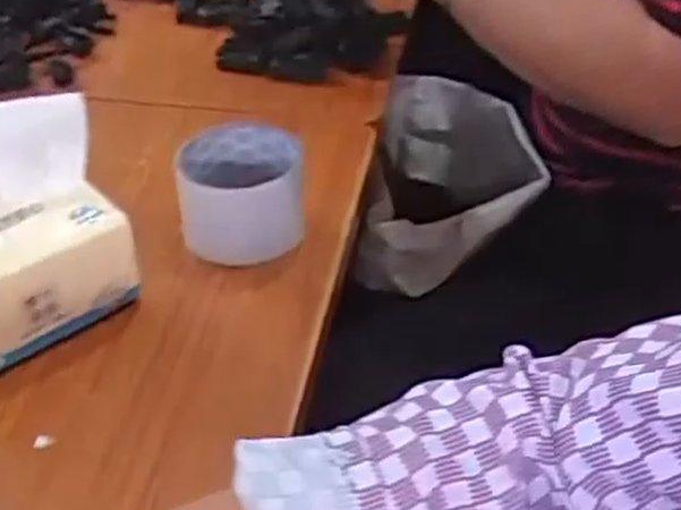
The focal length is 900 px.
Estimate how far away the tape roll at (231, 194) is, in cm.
61.8
